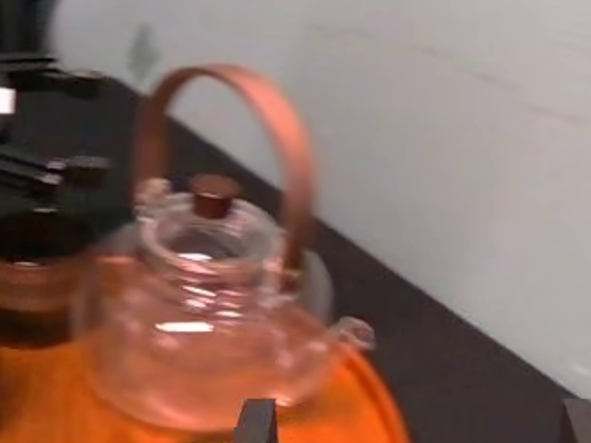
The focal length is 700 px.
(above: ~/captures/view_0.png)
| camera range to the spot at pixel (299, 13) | 0.64 meters |
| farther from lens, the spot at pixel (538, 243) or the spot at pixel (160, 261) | the spot at pixel (538, 243) |
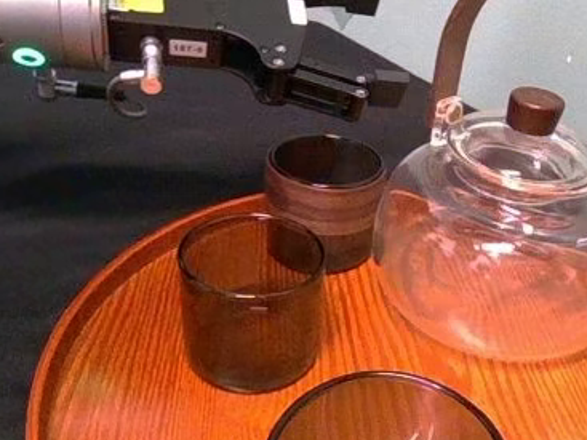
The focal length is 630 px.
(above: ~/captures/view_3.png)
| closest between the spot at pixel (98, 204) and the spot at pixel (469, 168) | the spot at pixel (469, 168) |
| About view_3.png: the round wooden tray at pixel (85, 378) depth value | 0.30 meters |
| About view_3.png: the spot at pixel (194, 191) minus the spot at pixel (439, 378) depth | 0.16 meters |
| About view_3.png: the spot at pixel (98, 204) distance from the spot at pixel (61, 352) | 0.16 meters |
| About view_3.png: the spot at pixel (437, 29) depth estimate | 0.67 meters |
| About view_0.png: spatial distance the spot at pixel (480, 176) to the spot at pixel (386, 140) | 0.10 meters |
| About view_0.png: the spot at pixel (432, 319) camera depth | 0.53 meters |
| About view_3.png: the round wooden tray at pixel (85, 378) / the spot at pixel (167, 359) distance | 0.04 meters |
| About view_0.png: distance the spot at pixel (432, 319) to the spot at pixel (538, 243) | 0.10 meters |
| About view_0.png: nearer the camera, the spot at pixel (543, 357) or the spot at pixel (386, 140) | the spot at pixel (543, 357) |
